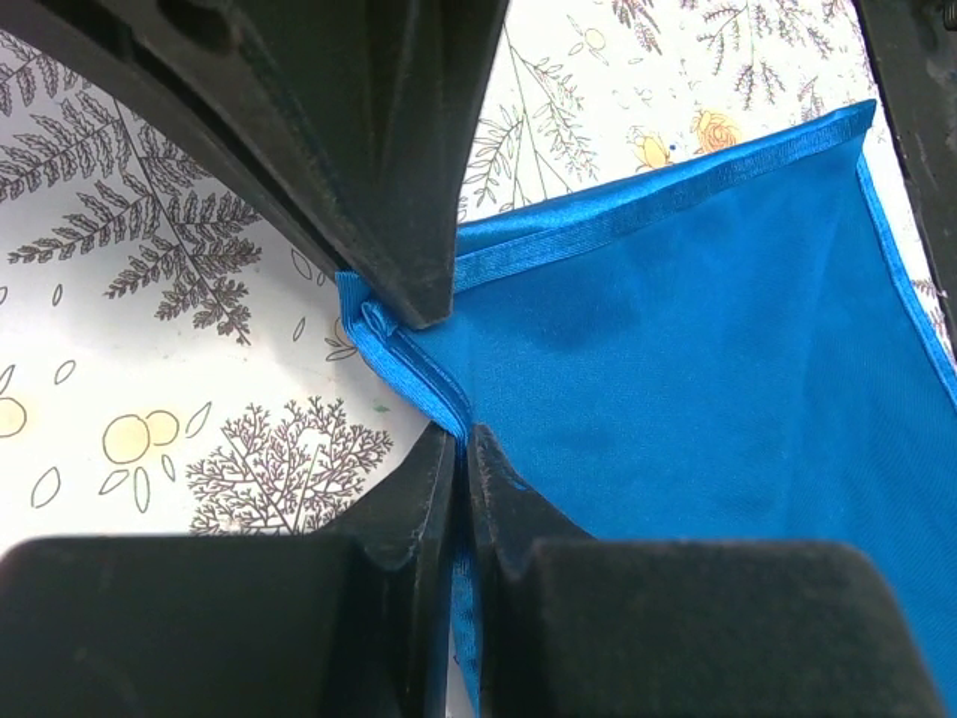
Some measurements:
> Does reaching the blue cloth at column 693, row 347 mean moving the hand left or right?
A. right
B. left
A
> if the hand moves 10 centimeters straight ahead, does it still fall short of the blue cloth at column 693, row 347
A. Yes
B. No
B
